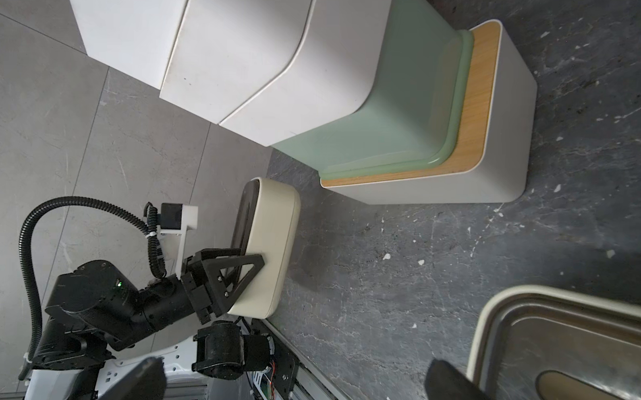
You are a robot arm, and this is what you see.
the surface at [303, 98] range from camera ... 196 millimeters
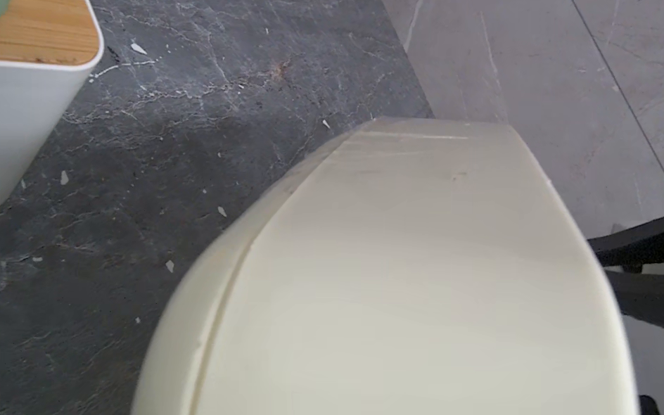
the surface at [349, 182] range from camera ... 80 millimeters
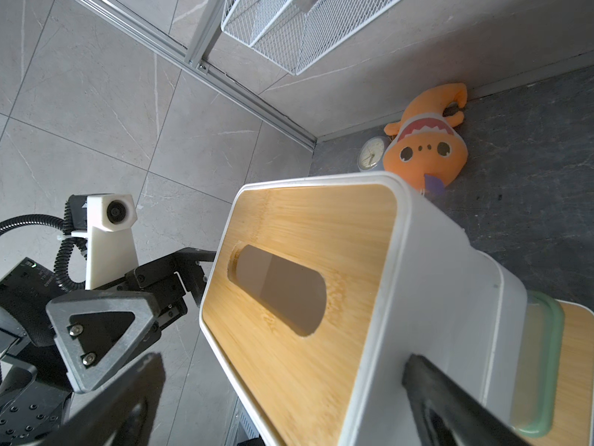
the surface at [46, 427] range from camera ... 230 millimeters
